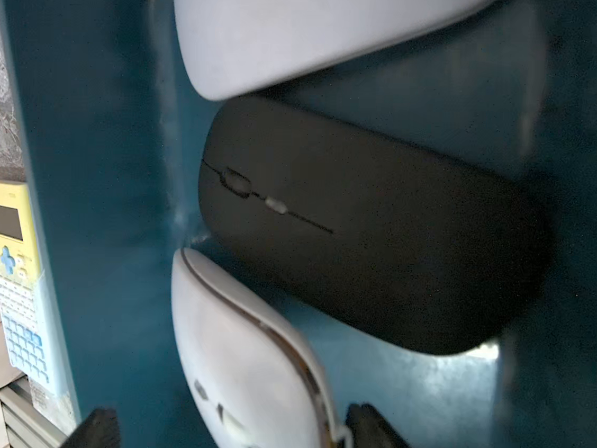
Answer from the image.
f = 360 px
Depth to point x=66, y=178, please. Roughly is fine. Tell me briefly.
Measured from the camera, point x=66, y=178 is 123 millimeters away.
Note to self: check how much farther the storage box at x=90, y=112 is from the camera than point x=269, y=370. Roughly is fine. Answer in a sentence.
Seen from the camera, the storage box at x=90, y=112 lies further off than point x=269, y=370 by about 29 millimeters.
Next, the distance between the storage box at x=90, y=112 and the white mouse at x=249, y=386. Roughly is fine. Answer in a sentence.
The storage box at x=90, y=112 and the white mouse at x=249, y=386 sit about 113 millimeters from each other.
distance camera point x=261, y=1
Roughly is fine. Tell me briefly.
Point x=261, y=1 has a depth from the camera of 101 millimeters.
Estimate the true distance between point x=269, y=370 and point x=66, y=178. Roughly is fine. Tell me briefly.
As the crow flies, point x=269, y=370 to point x=66, y=178 is 100 millimeters.
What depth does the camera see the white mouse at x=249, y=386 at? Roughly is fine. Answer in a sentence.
The white mouse at x=249, y=386 appears at a camera distance of 105 millimeters.
